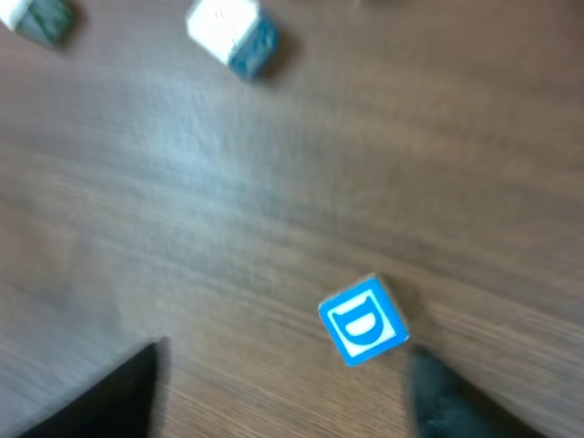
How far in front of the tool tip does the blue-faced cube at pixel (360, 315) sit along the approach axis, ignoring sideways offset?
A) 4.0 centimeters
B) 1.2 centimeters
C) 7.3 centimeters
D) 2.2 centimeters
C)
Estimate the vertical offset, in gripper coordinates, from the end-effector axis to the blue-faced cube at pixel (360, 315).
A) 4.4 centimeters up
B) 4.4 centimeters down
B)
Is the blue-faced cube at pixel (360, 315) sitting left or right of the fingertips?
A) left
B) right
B)
